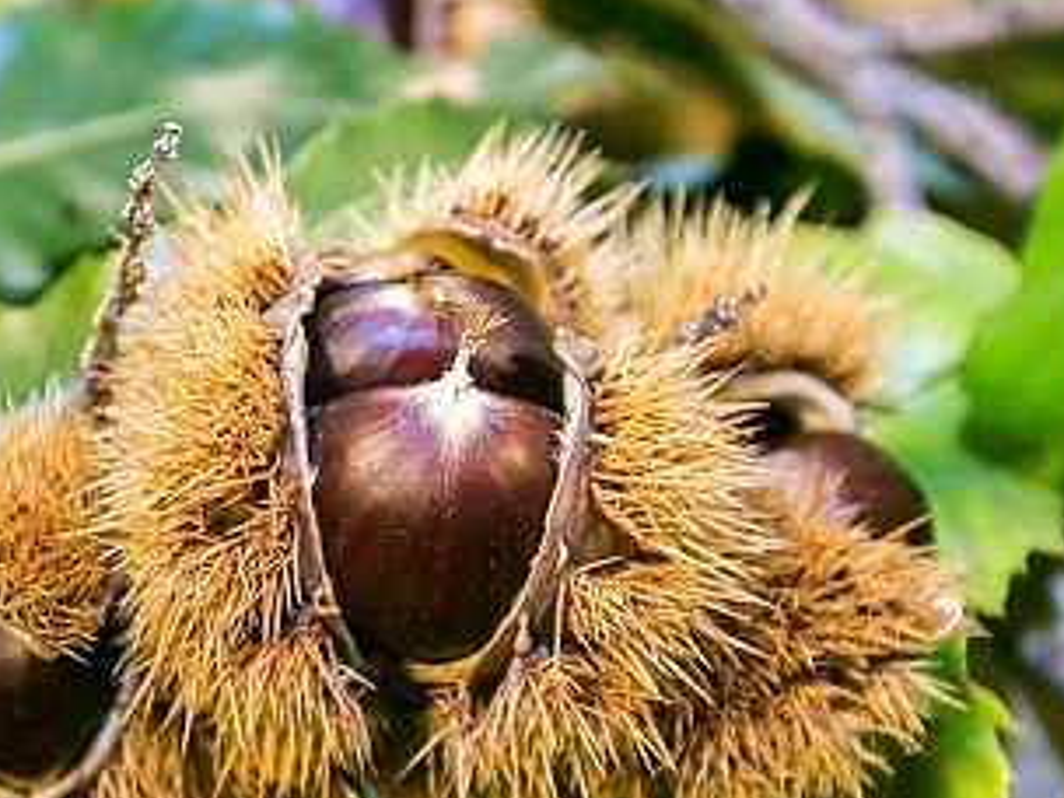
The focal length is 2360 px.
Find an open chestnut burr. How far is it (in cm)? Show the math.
Pixel: (421, 491)
Edges: (141, 309), (708, 680)
Apparent span = √((708 - 141)² + (680 - 309)²) = 678 px
True span ≈ 5.4 cm
Depth = focal length · true span / apparent span = 2360 · 5.4 / 678 = 18.8 cm
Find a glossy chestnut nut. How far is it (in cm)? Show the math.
Pixel: (432, 456)
Edges: (425, 659), (435, 274)
Apparent span = √((435 - 425)² + (659 - 274)²) = 385 px
True span ≈ 3.0 cm
Depth = focal length · true span / apparent span = 2360 · 3.0 / 385 = 18.4 cm
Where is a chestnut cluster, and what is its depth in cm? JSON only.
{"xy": [400, 575], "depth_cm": 18.4}
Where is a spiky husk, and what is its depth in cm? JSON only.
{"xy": [222, 512], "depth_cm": 18.5}
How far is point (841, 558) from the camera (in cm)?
19.8
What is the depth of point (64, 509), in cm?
19.2
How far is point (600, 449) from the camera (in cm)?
18.8
